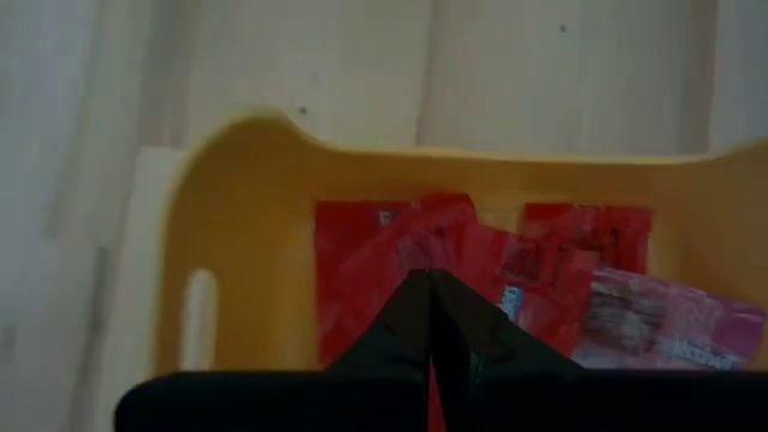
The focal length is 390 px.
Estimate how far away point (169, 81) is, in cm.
18.9
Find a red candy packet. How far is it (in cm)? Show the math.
Pixel: (606, 229)
Edges: (524, 224), (647, 241)
Size in the image = sqrt((647 - 524)^2 + (241 - 224)^2) = 124 px
Physical size ≈ 5.4 cm
Depth = focal length * physical size / size in the image = 390 * 5.4 / 124 = 17.0 cm
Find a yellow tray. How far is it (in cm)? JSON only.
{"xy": [255, 180], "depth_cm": 13.2}
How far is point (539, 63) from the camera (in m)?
0.186
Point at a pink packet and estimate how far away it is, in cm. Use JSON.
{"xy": [660, 325], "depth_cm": 14.8}
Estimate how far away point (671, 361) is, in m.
0.147
